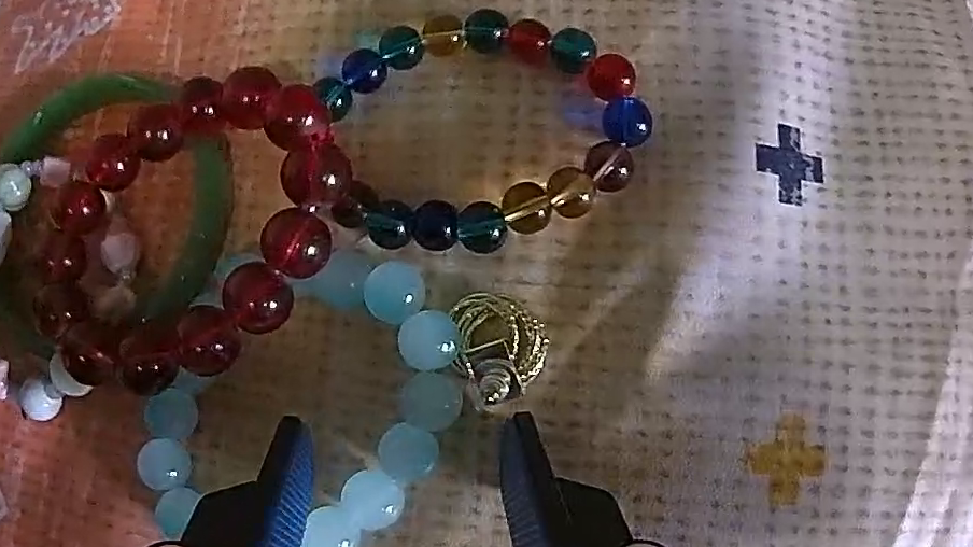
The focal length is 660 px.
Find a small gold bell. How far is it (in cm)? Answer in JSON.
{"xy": [505, 346], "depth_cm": 11.9}
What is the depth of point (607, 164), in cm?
11.7
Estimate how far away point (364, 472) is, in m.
0.119
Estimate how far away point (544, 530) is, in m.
0.083
